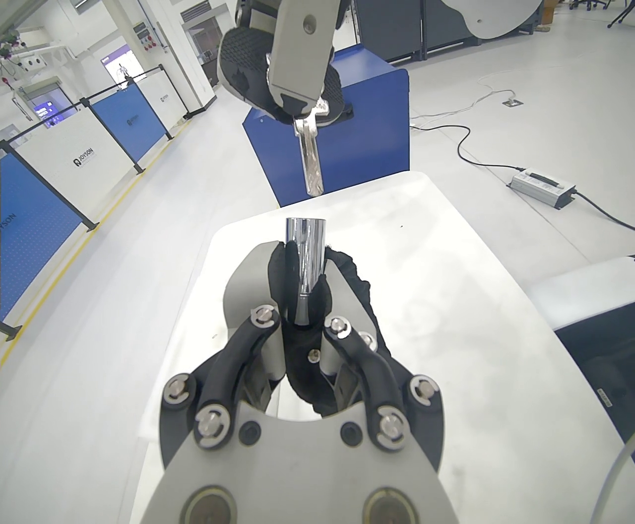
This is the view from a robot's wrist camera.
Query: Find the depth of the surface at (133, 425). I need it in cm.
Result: about 104.7 centimeters
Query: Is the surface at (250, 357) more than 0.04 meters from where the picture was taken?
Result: yes
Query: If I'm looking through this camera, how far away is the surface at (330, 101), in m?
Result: about 0.116 meters
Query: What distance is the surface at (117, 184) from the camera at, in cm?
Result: about 341.1 centimeters
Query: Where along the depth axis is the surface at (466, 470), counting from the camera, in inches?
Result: about 9.1 inches
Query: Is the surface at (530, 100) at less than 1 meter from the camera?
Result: no
